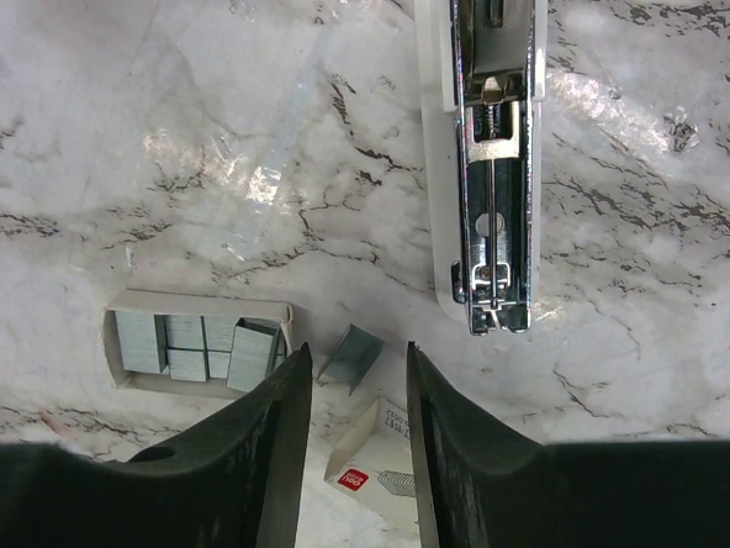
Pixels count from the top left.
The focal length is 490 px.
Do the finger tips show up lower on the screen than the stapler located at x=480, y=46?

Yes.

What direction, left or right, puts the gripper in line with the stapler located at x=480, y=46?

The answer is right.

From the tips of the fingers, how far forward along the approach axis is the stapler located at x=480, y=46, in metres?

About 0.013 m.

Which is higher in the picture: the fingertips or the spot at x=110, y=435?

The fingertips are higher in the picture.

